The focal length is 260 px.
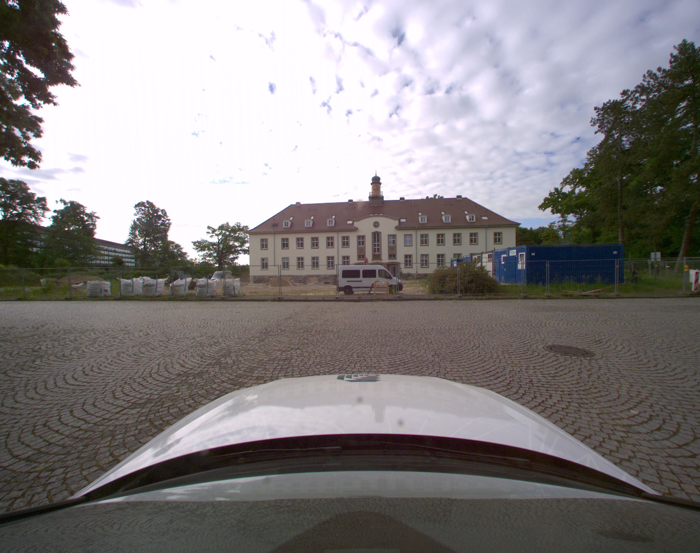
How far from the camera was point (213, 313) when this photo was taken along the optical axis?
10338 millimetres

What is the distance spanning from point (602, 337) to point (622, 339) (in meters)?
0.32

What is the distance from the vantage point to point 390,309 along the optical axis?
10.7m

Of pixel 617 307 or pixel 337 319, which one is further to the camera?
pixel 617 307

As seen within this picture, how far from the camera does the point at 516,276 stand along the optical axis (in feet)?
61.7

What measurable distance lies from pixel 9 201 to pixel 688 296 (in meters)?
116

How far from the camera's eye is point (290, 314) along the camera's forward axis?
957 cm

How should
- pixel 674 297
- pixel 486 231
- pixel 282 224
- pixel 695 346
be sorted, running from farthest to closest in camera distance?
pixel 282 224
pixel 486 231
pixel 674 297
pixel 695 346

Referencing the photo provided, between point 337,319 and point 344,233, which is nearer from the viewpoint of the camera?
point 337,319

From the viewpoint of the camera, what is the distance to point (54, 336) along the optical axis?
22.9 ft

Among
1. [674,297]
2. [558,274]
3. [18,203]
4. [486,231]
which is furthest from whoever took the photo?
[18,203]

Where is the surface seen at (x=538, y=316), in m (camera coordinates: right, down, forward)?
(5.94, 1.32, 8.44)

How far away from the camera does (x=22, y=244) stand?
210ft

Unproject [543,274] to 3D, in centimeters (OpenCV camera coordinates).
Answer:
(1252, -3, 1740)

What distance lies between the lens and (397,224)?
160 ft

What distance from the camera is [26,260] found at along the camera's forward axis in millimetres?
66058

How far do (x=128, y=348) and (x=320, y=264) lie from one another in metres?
44.7

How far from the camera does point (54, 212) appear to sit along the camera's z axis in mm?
67780

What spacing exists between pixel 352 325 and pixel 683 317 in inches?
387

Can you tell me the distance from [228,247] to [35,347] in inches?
3022

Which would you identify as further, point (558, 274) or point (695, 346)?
point (558, 274)

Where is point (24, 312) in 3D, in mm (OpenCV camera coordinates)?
(-14760, 1645, 11713)

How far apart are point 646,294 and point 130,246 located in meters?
97.4
